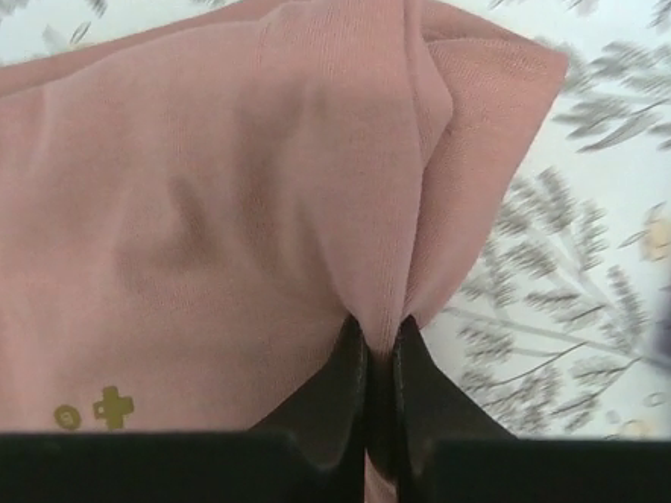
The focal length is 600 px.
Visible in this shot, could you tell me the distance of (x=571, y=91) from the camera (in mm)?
191

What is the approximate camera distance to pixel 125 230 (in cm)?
15.1

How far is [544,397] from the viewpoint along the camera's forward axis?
0.645 ft

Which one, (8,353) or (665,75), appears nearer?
(8,353)

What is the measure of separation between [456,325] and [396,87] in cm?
9.3

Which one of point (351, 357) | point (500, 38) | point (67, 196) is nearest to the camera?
point (351, 357)

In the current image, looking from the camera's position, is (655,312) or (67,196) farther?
(655,312)

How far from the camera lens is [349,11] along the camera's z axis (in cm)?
13.6

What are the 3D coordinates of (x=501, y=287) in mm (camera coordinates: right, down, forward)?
(55, 12, 194)

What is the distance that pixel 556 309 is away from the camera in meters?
0.195

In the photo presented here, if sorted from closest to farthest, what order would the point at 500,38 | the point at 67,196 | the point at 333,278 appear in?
1. the point at 333,278
2. the point at 67,196
3. the point at 500,38

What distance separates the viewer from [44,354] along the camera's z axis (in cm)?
15.7

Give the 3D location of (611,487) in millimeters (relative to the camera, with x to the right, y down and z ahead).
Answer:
(15, 13, 31)

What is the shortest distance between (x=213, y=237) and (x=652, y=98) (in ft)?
0.492

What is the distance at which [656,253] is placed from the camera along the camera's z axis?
0.194m

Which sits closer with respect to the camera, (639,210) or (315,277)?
(315,277)

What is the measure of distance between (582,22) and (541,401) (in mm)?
127

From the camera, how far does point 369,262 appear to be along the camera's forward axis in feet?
0.419

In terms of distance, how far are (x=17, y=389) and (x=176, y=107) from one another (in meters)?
0.085

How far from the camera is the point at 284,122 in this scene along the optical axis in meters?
0.139

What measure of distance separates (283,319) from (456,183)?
0.175ft

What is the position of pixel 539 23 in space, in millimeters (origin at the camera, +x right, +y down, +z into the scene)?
(67, -75, 189)
